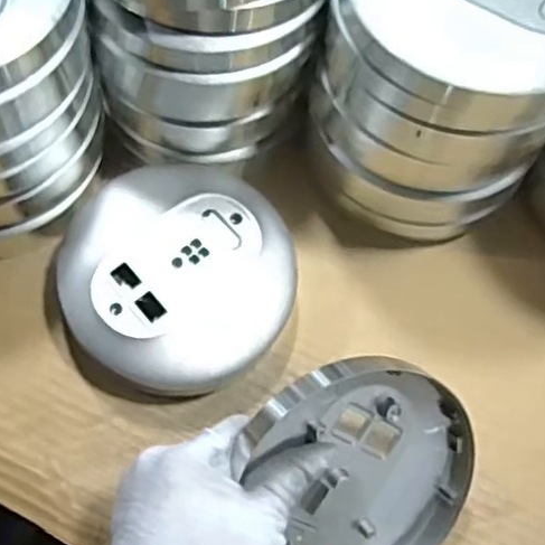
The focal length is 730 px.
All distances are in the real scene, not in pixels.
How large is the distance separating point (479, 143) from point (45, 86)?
23.4cm

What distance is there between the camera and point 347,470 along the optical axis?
37.7 centimetres

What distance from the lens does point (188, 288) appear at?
0.409 metres

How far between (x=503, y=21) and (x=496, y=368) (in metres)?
0.196

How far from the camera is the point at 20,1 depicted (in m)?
0.325

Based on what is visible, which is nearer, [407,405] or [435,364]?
[407,405]

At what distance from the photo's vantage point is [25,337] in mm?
421

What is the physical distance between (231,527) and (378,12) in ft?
0.808

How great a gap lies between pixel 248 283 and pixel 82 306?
0.311 ft

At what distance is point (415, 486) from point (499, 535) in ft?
0.183

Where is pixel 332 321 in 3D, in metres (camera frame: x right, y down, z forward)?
(0.035, 0.030, 0.449)

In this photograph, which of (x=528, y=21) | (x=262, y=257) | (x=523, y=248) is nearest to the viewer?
(x=528, y=21)

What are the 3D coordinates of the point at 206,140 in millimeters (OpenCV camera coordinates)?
(-42, -82, 455)

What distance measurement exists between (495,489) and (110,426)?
0.705 feet

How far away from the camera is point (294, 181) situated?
0.473m

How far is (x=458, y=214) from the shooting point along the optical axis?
461mm

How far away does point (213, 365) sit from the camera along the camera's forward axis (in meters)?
0.399

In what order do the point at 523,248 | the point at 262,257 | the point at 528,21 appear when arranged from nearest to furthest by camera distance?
1. the point at 528,21
2. the point at 262,257
3. the point at 523,248

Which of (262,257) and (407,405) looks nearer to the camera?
(407,405)

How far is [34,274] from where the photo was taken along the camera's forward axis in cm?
43.4

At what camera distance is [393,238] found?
0.471 meters

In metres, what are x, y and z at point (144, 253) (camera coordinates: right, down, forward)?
(-0.073, -0.011, 0.411)
